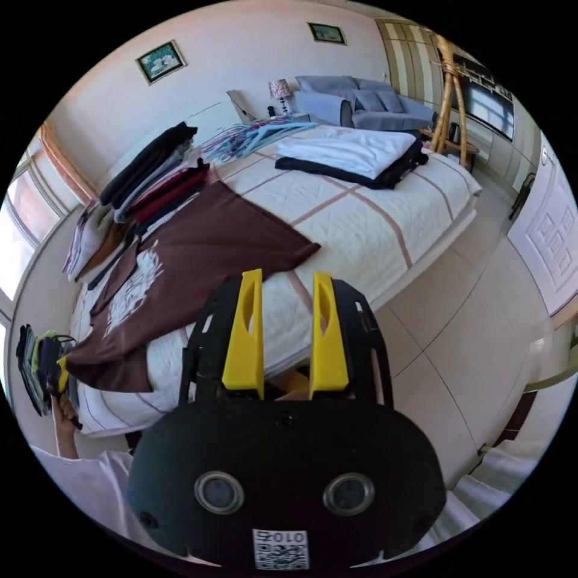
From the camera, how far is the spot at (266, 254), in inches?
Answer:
10.4 inches
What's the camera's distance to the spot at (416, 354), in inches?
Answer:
25.8 inches
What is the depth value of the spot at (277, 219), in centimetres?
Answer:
29.4 centimetres
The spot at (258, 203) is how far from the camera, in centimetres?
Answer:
33.9 centimetres
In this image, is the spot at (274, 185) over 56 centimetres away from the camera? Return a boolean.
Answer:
false
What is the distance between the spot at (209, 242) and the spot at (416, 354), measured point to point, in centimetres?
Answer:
95.1 centimetres
